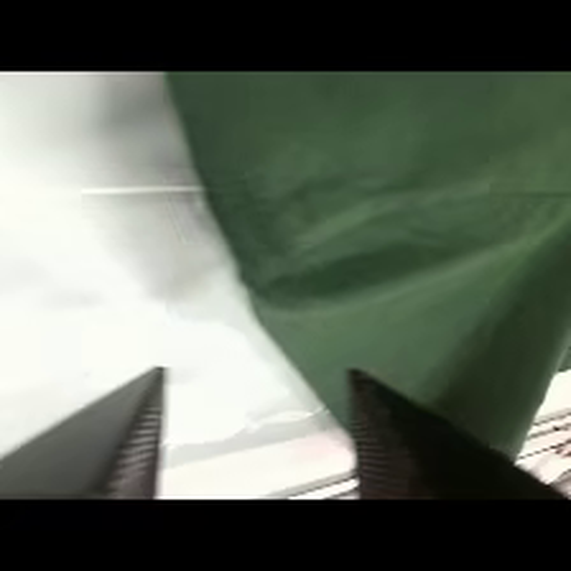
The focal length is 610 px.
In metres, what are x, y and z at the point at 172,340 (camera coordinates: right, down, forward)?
(-0.031, 0.015, 0.202)

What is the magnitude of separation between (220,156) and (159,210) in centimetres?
2.2

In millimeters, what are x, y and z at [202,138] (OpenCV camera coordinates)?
(-16, -39, 154)

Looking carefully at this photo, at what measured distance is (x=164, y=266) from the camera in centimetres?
17.8

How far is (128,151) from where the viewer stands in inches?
5.82

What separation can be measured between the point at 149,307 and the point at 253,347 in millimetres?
51

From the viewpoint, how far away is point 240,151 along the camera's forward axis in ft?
0.531

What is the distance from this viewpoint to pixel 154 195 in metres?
0.159

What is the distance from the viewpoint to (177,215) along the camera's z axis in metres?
0.167

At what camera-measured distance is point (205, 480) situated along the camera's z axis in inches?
10.96

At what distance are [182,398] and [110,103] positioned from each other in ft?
0.398

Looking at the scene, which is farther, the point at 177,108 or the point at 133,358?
the point at 133,358

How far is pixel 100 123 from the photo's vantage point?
0.140 metres

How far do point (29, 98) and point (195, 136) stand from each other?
0.130ft

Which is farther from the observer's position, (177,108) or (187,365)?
(187,365)

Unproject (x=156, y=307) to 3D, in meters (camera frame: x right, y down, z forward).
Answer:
(-0.034, 0.004, 0.188)

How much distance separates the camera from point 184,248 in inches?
6.95

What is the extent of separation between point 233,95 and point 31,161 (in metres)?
0.050

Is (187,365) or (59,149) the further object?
(187,365)

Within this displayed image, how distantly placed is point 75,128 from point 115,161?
1.3cm

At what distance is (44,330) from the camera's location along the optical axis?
6.93 inches
